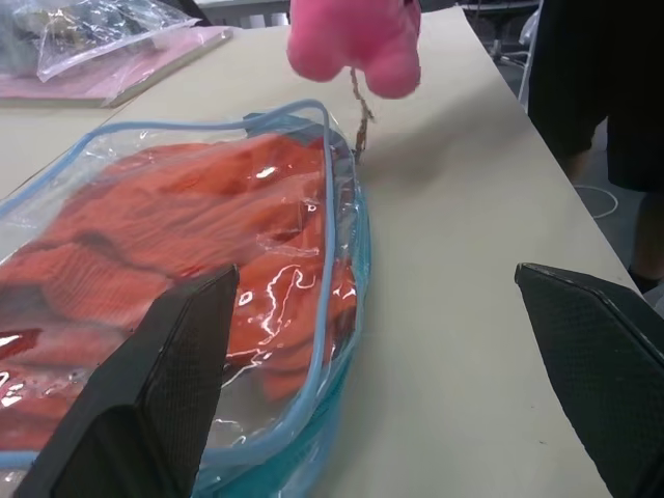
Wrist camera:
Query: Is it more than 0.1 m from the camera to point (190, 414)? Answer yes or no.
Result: no
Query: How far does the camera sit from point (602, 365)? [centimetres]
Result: Looks like 7.0 cm.
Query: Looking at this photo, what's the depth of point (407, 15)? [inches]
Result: I'd say 8.0 in.
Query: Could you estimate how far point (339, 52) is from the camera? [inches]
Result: Depth: 8.0 in.
